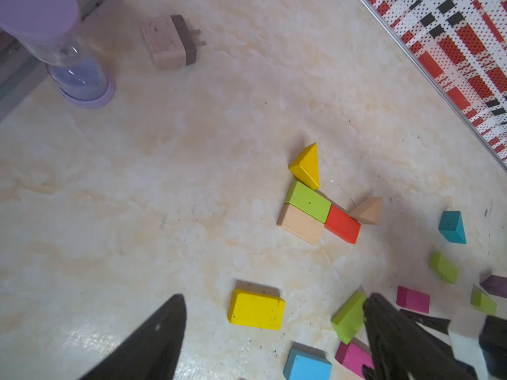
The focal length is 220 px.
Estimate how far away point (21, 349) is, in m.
0.176
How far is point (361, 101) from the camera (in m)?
0.373
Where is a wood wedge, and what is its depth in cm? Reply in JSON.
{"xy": [367, 211], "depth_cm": 31.3}
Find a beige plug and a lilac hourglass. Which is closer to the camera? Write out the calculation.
Beige plug: pixel (171, 43), depth ≈ 22.6 cm
Lilac hourglass: pixel (60, 53), depth ≈ 15.1 cm
Compare the depths: 15.1 < 22.6
Closer: lilac hourglass
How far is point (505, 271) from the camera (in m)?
0.510
